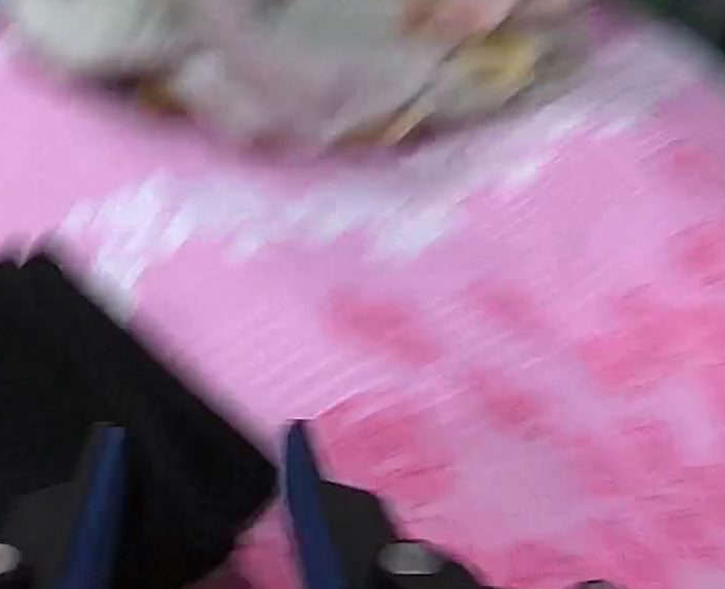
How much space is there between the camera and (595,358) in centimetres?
21.2

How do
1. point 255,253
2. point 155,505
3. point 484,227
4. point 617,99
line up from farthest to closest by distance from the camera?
point 617,99
point 484,227
point 255,253
point 155,505

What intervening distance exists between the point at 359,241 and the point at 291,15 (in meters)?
0.10

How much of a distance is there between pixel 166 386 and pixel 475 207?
0.15 metres

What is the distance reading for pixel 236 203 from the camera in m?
0.24

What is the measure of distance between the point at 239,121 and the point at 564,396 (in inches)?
6.77

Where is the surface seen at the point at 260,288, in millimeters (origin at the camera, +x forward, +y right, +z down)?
(212, -34, -2)

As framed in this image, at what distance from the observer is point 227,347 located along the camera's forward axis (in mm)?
194

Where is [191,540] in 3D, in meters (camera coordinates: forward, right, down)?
(0.137, -0.037, 0.058)

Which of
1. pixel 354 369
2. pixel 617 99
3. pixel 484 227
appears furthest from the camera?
pixel 617 99

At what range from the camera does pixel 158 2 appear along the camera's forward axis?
0.907 feet

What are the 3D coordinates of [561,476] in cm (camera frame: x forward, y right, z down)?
(17.3, 5.9, 5.1)

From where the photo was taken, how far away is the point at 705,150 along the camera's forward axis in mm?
296

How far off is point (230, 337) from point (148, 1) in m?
0.19

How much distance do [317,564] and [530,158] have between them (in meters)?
0.24

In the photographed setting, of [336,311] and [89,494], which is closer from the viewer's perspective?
[89,494]

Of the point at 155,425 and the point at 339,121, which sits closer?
the point at 155,425

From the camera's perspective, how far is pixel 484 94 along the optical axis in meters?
0.30

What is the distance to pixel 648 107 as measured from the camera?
0.32 m

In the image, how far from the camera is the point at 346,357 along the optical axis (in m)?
0.20

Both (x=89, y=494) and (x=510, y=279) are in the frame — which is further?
(x=510, y=279)

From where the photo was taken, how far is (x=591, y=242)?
9.96 inches

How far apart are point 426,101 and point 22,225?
0.625 ft
